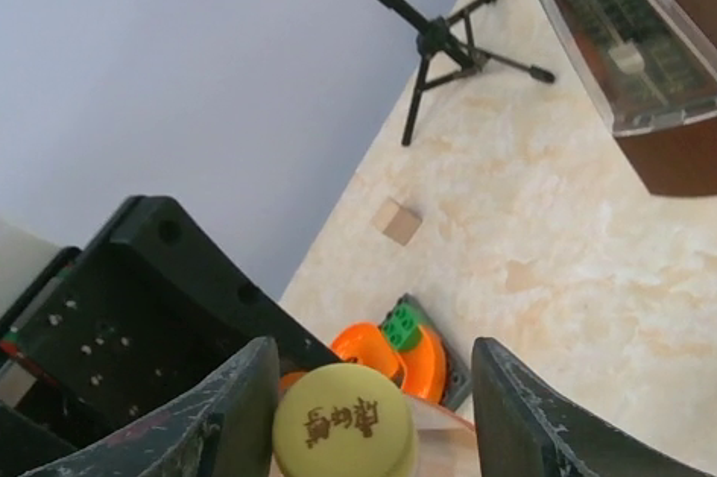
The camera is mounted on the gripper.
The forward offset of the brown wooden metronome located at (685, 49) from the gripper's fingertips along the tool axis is 21.7 cm.
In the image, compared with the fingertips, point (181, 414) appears lower.
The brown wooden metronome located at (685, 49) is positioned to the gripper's right.
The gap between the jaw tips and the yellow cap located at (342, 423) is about 2.6 cm.
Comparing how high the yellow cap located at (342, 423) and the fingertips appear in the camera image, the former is lower.
